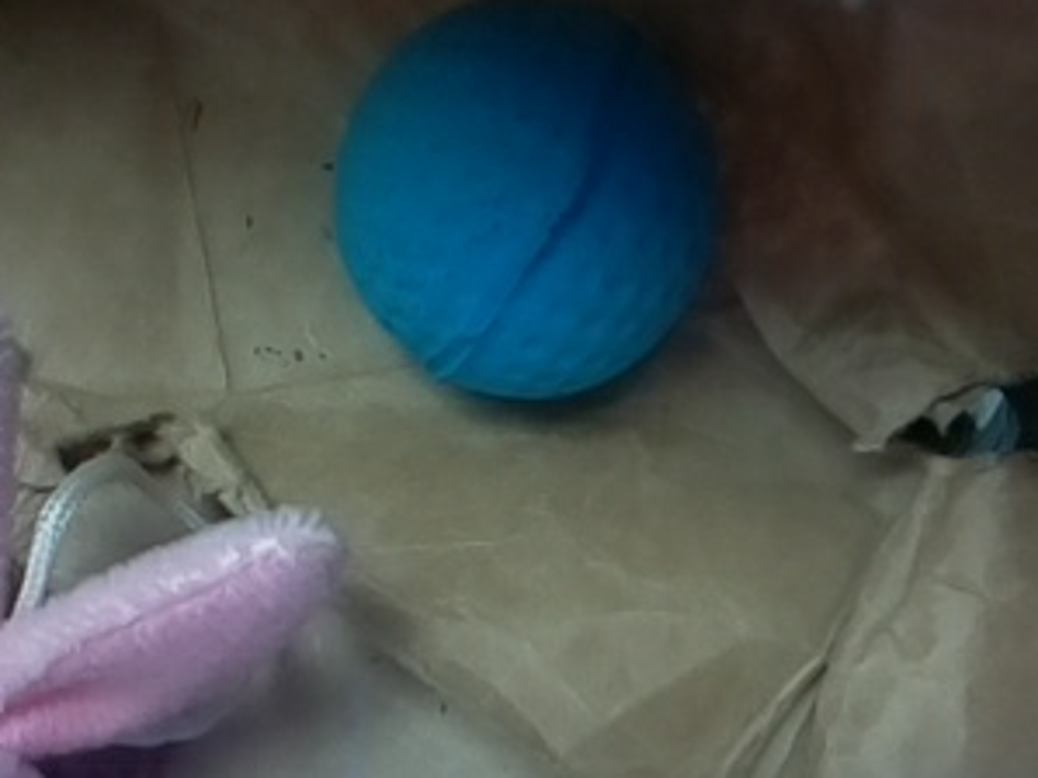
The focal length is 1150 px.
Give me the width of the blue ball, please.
About 3.9 centimeters.
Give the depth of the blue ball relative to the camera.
Depth: 10.9 centimeters.
